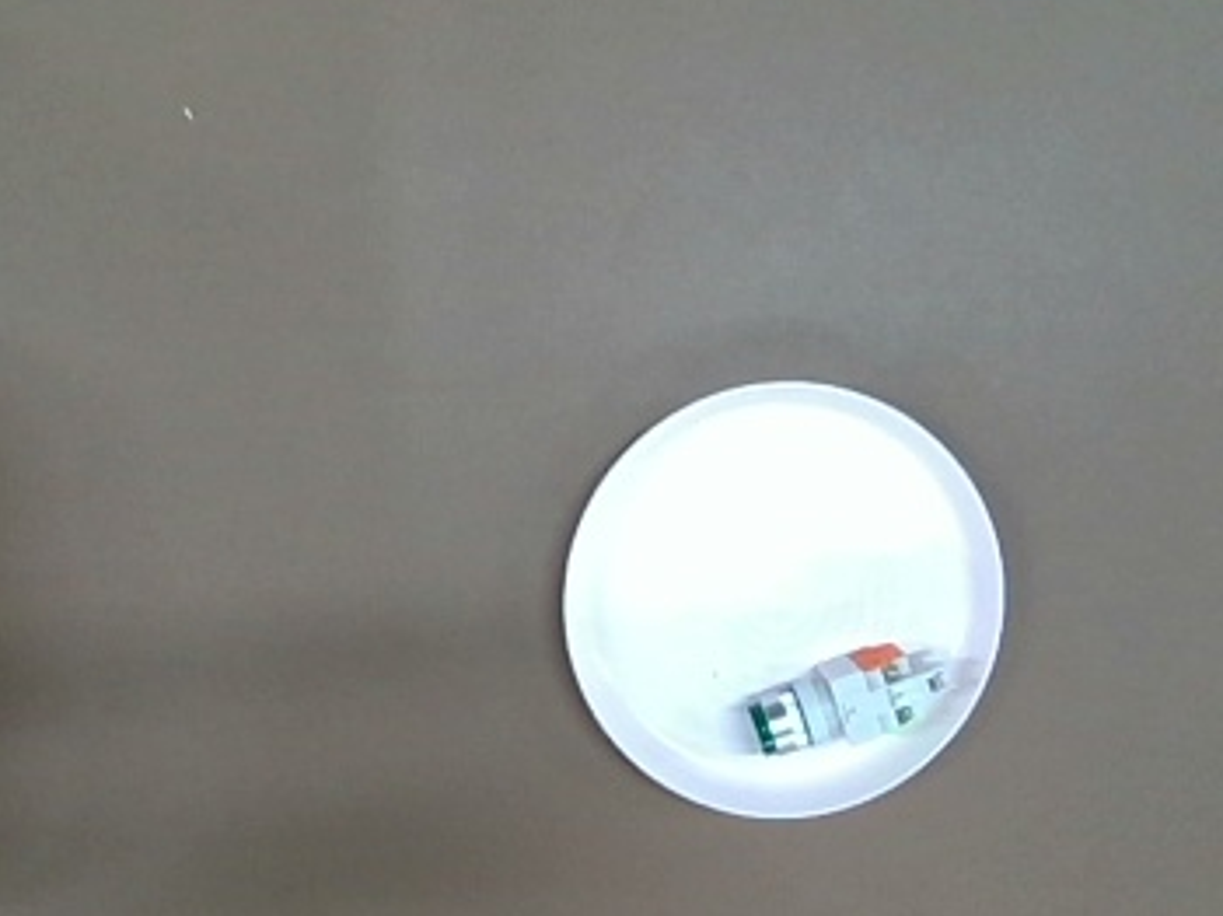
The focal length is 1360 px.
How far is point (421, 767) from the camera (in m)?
0.598
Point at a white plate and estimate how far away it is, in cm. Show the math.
Position in the image: (787, 526)
Endpoints: (564, 599), (1001, 599)
Apparent span = 1001 − 564 = 437 px
Actual span ≈ 18.5 cm
Distance from the camera = focal length × actual span / apparent span = 1360 × 18.5 / 437 = 57.6 cm
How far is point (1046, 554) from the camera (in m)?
0.580
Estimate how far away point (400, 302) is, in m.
0.567
